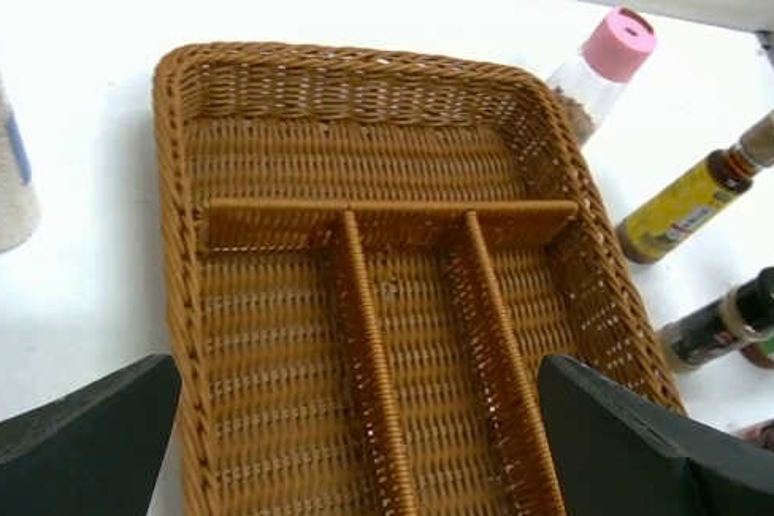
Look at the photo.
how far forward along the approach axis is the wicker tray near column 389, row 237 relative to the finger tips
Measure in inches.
roughly 8.3 inches
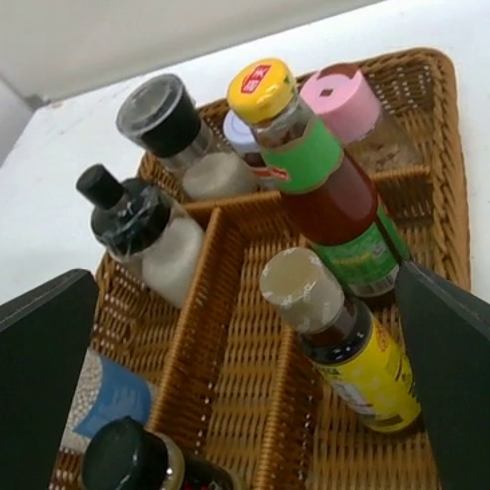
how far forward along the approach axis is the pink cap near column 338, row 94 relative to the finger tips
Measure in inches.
roughly 7.8 inches
